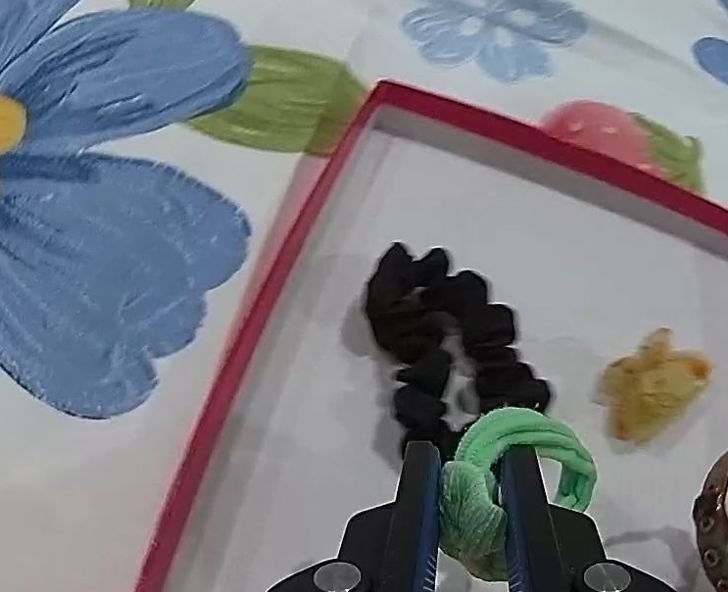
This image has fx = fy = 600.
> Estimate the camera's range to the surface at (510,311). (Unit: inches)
8.5
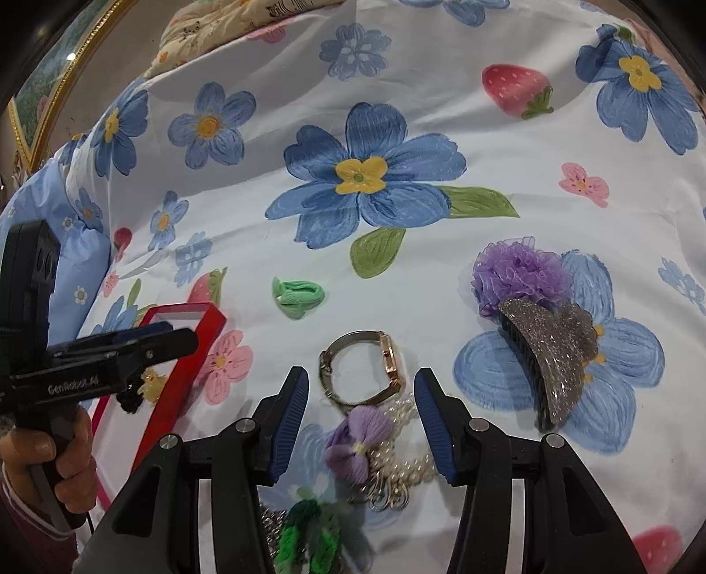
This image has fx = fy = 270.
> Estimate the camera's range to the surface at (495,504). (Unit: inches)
1.8
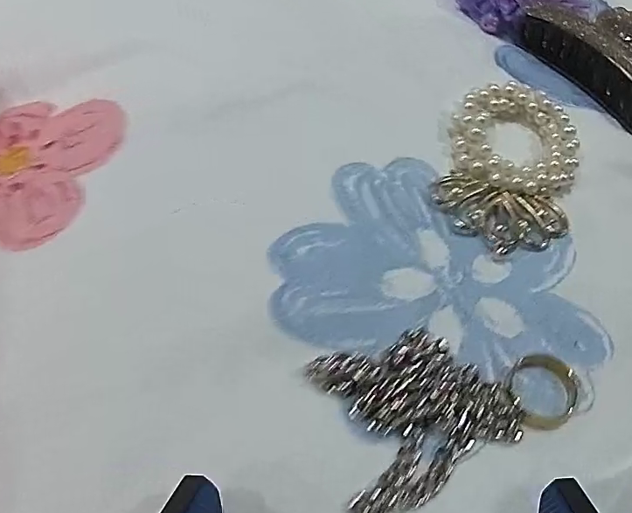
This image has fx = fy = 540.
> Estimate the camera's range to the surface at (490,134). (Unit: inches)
8.3
